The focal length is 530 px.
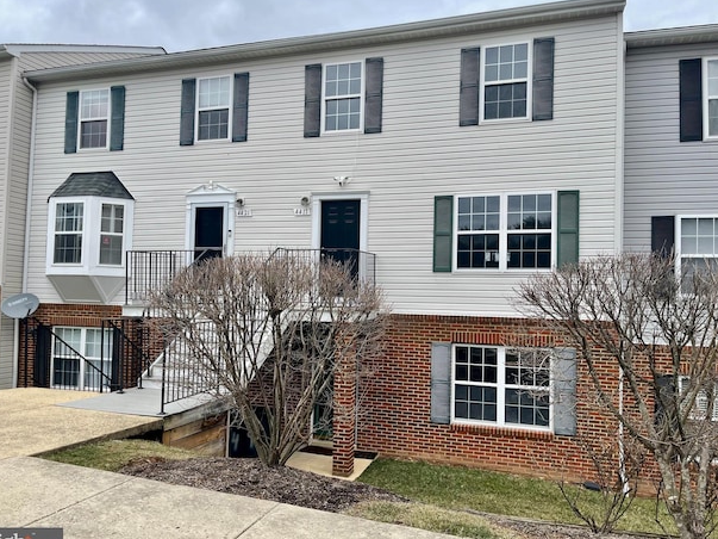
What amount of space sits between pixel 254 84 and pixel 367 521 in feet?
29.9

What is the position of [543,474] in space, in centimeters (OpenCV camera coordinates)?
(303, 335, 867)

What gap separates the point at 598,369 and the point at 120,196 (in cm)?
987

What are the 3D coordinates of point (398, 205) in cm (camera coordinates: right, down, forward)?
(73, -118, 977)

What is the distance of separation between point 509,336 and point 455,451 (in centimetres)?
220

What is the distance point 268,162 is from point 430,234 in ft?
11.9

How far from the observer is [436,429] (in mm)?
9251

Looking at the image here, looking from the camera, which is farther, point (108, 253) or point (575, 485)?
point (108, 253)

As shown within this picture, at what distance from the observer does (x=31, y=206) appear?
11.8 m

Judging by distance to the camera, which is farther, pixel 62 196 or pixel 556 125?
pixel 62 196

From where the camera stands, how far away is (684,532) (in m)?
4.43

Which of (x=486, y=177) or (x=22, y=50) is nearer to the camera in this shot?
(x=486, y=177)

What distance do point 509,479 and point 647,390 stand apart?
2.54m

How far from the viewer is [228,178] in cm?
1081

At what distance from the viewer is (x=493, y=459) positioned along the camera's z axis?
8926mm

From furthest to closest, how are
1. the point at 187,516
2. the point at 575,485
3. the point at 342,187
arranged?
the point at 342,187, the point at 575,485, the point at 187,516

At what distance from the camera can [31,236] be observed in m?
11.8

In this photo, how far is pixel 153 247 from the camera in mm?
11149

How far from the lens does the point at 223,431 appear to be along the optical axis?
857 centimetres

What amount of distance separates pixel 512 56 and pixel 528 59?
0.28 meters

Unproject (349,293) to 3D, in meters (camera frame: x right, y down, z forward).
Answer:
(-0.12, 0.31, 6.66)

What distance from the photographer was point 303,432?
6.17 m

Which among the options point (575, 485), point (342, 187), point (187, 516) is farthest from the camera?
point (342, 187)
